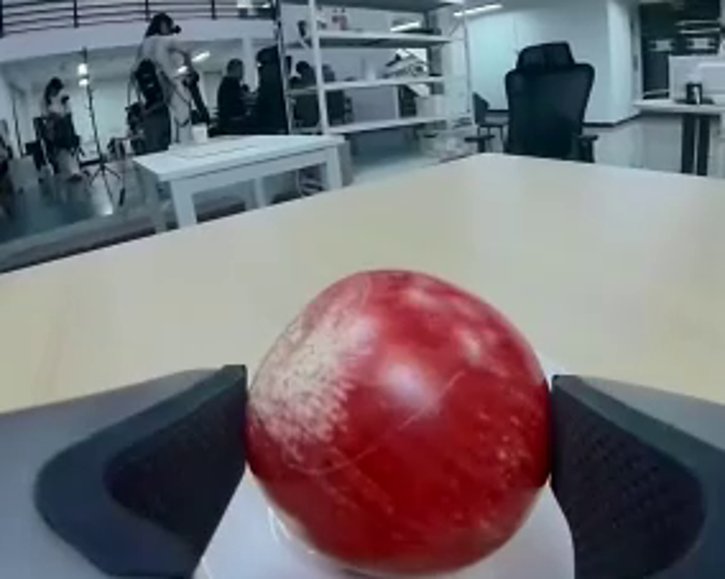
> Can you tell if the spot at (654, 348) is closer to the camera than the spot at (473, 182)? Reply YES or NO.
YES.
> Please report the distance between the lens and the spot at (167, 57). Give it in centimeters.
The depth is 245.8 centimeters.
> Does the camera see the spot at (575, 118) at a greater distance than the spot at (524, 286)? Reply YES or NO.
YES.
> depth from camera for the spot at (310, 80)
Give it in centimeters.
Roughly 305.5 centimeters.
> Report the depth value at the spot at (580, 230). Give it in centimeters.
The camera is 30.7 centimeters from the spot at (580, 230).
